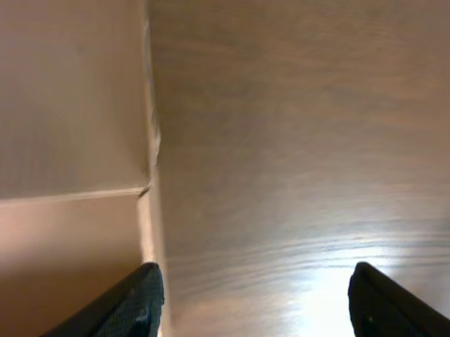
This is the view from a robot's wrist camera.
How far ahead of the fingertips, along the gripper's axis, is the box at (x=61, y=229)? No need to be exact.
=> 10 centimeters
hmm, the box... left of my hand or right?
=> Left
